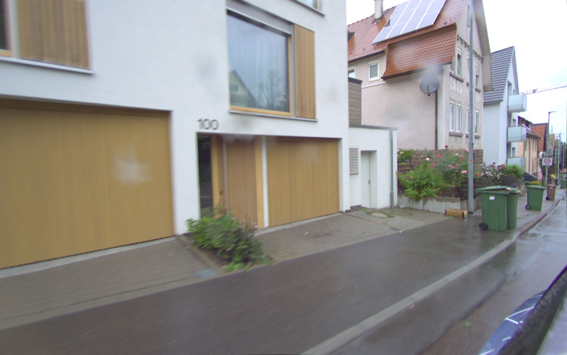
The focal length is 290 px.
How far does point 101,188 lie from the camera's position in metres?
4.77

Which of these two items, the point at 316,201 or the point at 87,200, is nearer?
the point at 87,200

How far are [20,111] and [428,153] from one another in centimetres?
1365

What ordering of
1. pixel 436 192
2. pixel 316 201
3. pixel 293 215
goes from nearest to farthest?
pixel 293 215, pixel 316 201, pixel 436 192

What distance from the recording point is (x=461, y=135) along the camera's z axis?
53.9 feet

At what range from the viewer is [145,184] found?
17.0 feet

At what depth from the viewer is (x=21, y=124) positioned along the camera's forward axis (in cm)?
414

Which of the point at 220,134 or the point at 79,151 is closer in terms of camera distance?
the point at 79,151

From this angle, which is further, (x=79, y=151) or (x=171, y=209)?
(x=171, y=209)

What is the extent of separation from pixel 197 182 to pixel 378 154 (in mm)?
7584

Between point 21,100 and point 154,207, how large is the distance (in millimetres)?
2374

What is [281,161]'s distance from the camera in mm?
7724

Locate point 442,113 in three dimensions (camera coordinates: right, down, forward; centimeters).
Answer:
(808, -290, 1451)

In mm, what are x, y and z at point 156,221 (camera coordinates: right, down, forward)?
(-2227, 829, 5311)

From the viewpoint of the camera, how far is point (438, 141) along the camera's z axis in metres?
14.6

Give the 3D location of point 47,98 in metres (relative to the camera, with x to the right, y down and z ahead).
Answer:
(-3.21, -1.01, 4.07)

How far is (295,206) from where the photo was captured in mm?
8066

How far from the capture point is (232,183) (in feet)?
22.4

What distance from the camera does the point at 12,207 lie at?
4.10 meters

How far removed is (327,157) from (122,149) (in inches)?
222

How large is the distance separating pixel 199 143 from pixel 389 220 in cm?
568

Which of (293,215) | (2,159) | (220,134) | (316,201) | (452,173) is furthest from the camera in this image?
(452,173)

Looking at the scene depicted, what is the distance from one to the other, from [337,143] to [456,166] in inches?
212
